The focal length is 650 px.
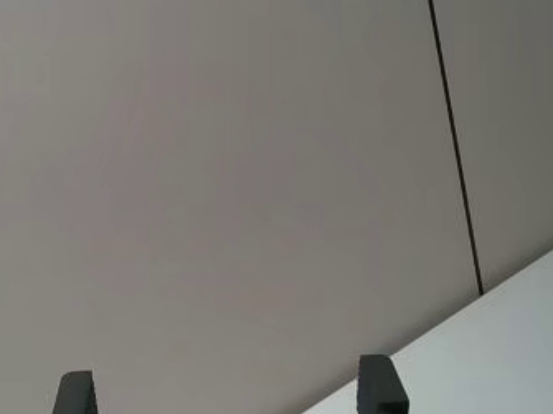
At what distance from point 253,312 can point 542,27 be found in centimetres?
33.5

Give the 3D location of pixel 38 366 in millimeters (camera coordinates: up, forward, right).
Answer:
(-88, 350, -131)

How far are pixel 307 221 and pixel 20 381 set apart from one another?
0.20 meters

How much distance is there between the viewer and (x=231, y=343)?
0.42 m

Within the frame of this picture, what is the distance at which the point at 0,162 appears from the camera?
31.9 cm

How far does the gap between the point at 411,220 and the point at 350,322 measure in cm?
8.8

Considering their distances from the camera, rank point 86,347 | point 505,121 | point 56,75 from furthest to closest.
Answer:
point 505,121 → point 86,347 → point 56,75

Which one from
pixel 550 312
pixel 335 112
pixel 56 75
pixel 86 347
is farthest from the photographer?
pixel 550 312

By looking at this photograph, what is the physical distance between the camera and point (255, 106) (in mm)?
402

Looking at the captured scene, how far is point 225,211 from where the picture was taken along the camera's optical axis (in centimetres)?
40.2

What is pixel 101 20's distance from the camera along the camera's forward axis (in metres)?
0.34

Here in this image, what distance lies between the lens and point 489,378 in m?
0.45

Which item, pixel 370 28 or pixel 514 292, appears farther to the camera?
pixel 514 292

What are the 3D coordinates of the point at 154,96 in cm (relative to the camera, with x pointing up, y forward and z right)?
(6.3, 36.2, -7.0)

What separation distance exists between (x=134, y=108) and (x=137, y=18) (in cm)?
4.9

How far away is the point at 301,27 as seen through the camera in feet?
1.35

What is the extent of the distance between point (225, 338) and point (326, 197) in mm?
115

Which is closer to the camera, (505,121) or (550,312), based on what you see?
(550,312)

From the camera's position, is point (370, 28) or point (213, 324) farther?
point (370, 28)

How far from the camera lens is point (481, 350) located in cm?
47.2

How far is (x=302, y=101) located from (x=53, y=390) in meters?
0.23

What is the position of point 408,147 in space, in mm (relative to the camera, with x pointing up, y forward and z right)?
(43, 482, 93)

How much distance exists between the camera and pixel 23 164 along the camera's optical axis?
1.069 ft
